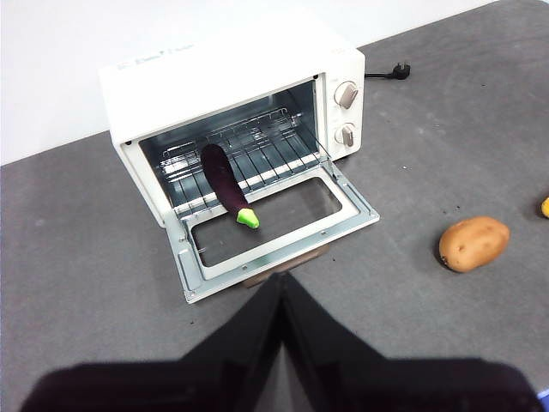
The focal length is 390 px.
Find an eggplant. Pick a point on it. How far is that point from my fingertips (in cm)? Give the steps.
Where the fingertips would meet: pixel (281, 285), depth ~ 13.3 cm
Eggplant: pixel (224, 184), depth ~ 54.6 cm
Forward = object depth - fingertip depth = 54.6 - 13.3 = 41.3 cm
Right of the fingertips ~ -8.0 cm
Down from the fingertips ~ -5.8 cm
Distance = sqrt(forward**2 + right**2 + down**2) = sqrt(41.3**2 + (-8.0)**2 + (-5.8)**2) = 42.5 cm
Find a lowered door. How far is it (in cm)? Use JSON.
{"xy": [275, 226], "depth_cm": 62.7}
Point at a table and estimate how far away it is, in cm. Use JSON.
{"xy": [77, 257], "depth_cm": 63.6}
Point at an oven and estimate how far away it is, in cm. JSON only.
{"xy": [231, 69], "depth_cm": 56.6}
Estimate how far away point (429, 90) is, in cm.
80.7
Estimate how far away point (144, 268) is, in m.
0.606
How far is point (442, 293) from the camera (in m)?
0.518
